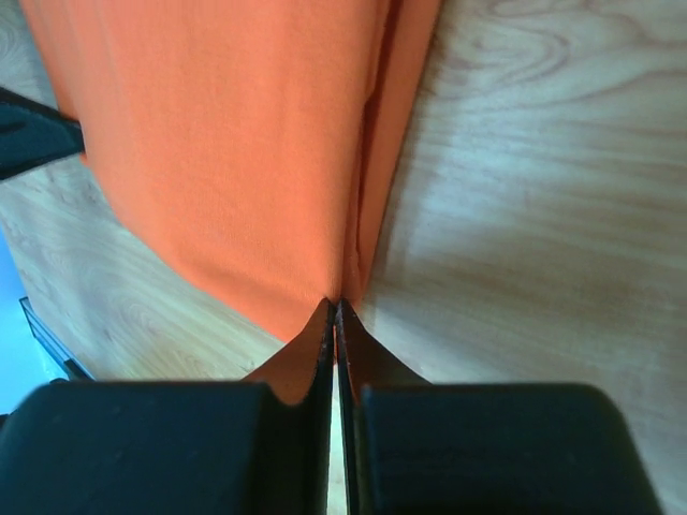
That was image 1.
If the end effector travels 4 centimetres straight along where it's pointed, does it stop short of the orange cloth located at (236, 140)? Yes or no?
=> yes
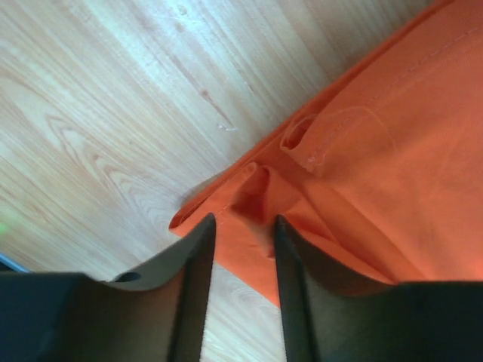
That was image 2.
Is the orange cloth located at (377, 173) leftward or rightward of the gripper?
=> right
